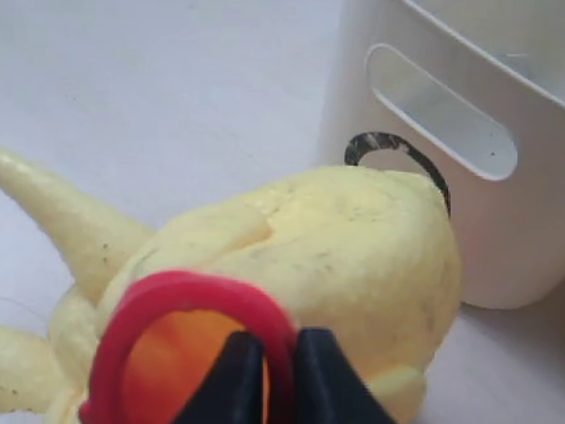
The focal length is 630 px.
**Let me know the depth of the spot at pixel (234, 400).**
Close to 8.9 centimeters.

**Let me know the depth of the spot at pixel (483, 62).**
Close to 23.7 centimeters.

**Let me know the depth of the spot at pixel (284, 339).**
Close to 11.0 centimeters.

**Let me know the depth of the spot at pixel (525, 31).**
Close to 46.0 centimeters.

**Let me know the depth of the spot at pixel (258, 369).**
Close to 9.9 centimeters.

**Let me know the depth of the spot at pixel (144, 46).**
Close to 43.2 centimeters.

